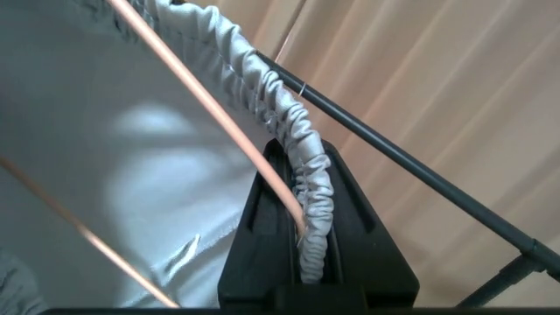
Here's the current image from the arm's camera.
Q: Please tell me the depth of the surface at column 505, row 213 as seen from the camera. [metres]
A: 0.603 meters, roughly.
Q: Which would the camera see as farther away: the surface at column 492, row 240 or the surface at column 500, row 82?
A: It would be the surface at column 492, row 240.
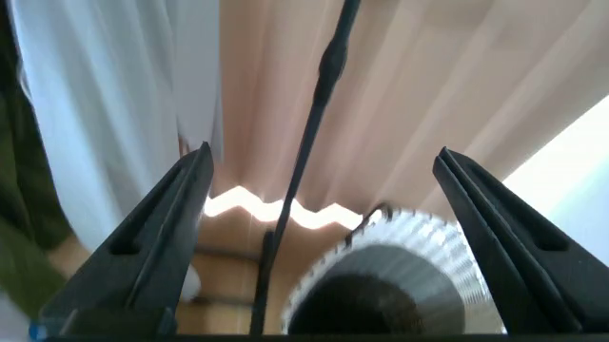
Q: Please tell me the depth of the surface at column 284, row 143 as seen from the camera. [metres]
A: 0.916 meters, roughly.
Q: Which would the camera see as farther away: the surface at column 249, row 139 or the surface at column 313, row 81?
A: It would be the surface at column 249, row 139.
